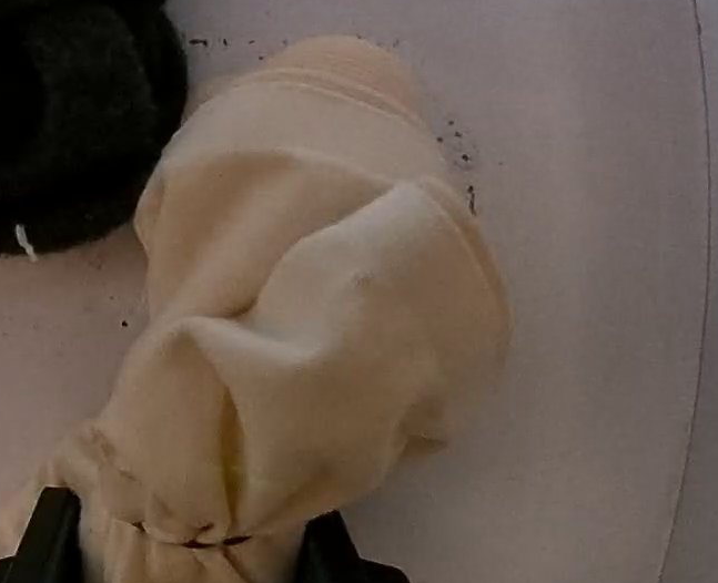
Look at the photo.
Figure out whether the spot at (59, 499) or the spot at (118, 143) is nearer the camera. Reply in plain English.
Comparing the spot at (118, 143) and the spot at (59, 499), the smaller distance from the camera belongs to the spot at (59, 499).
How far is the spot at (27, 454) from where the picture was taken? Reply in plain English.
Judging by eye, the spot at (27, 454) is 135 mm from the camera.
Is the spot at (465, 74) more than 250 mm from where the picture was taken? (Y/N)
N.
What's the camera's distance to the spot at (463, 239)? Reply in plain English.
The spot at (463, 239) appears at a camera distance of 92 mm.
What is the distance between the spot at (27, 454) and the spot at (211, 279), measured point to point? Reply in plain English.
A string stretched from the spot at (27, 454) to the spot at (211, 279) would measure 77 mm.
